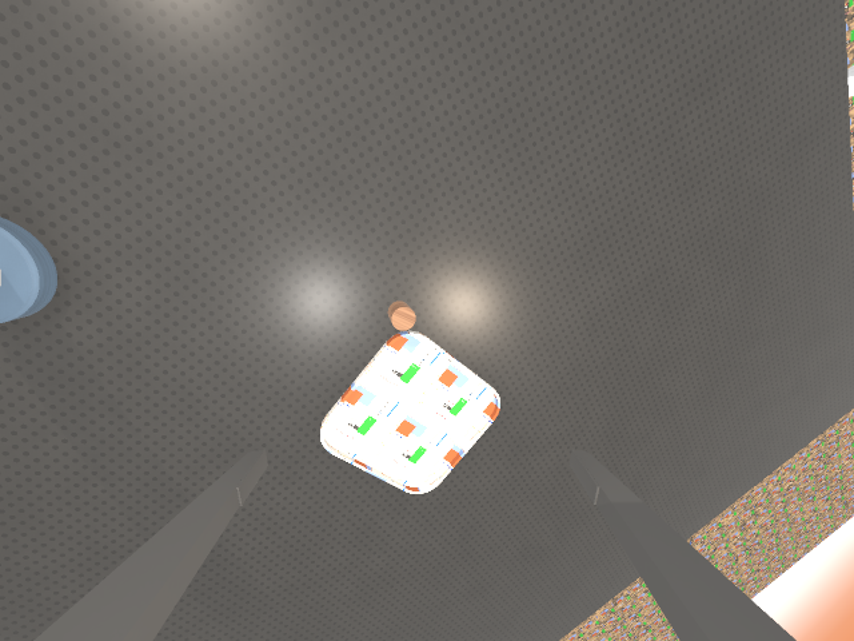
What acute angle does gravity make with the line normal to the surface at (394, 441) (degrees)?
0°.
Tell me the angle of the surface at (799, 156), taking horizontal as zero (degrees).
0°.
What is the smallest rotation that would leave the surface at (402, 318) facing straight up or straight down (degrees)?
0°.
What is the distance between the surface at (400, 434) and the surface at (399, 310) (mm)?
172 mm.
